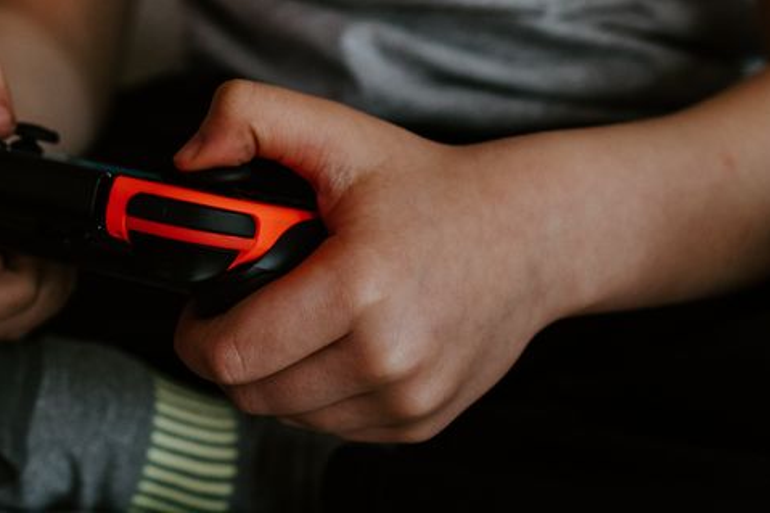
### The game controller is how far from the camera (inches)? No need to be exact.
From where the picture was taken, the game controller is about 24 inches away.

